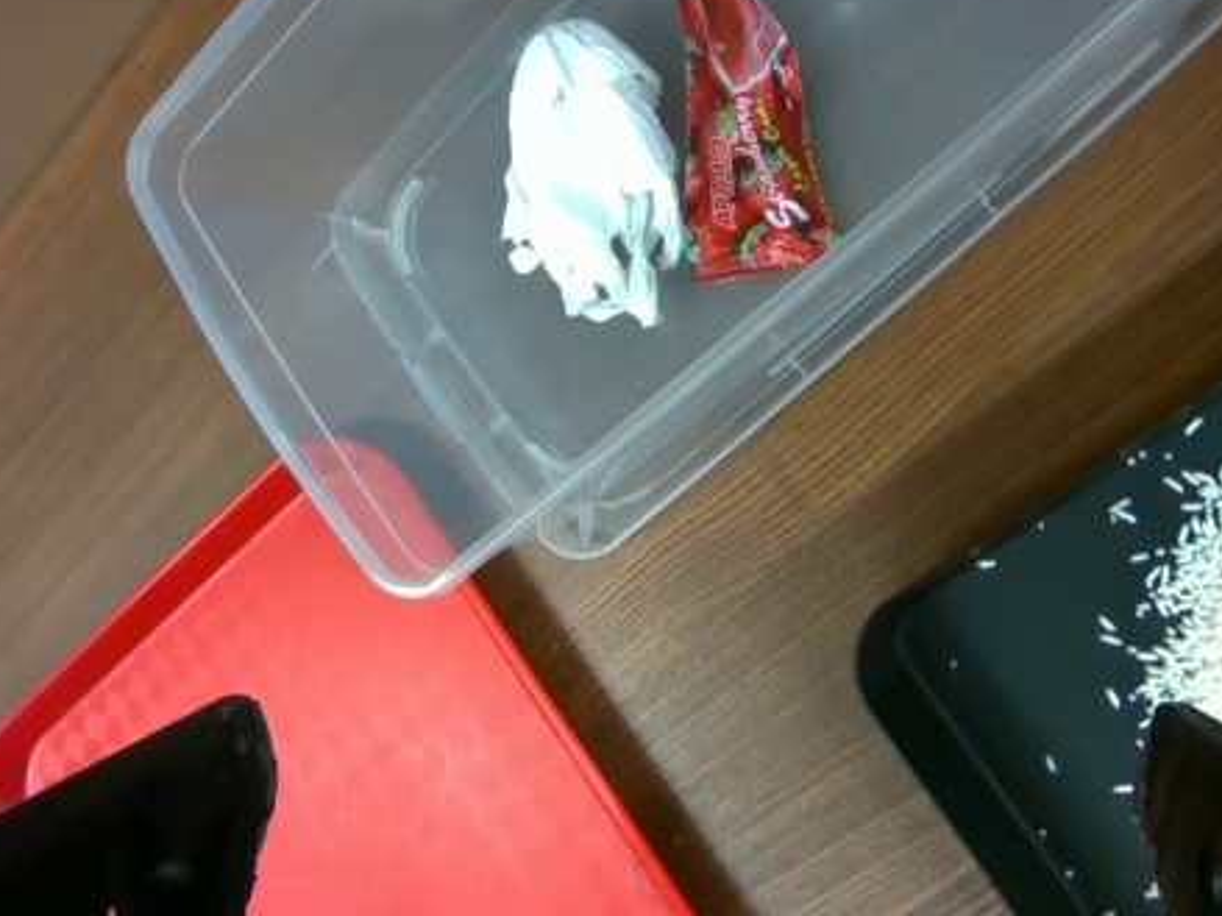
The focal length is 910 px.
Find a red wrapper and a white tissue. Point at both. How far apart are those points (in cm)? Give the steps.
Red wrapper: at (758, 215), depth: about 31.1 cm
White tissue: at (591, 154), depth: about 31.8 cm
Offset across the image: about 6.3 cm
Depth offset = 31.8 - 31.1 = 0.7 cm
Distance = sqrt(offset across the image^2 + depth offset^2) = sqrt(6.3^2 + 0.7^2) = 6.3 cm
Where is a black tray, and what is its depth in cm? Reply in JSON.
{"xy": [986, 664], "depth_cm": 30.5}
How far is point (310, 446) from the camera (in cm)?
27.0
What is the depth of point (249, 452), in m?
0.402
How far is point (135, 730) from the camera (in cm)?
41.7
